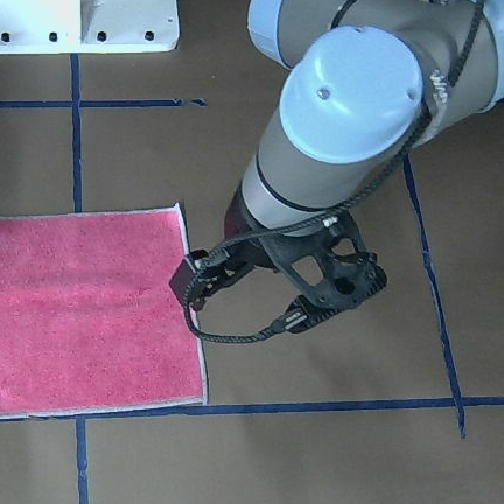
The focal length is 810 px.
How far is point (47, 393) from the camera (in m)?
0.84
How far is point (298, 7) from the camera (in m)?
0.62
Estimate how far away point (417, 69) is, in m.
0.48
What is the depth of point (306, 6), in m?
0.61
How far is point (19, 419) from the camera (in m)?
0.83
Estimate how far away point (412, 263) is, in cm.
92.6
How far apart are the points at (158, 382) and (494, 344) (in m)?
0.37
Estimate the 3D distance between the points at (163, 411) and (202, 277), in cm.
22.4
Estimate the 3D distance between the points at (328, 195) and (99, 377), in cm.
37.4
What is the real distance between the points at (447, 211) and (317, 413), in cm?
31.1
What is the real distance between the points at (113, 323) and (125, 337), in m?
0.02
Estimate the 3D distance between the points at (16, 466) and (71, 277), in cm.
21.5
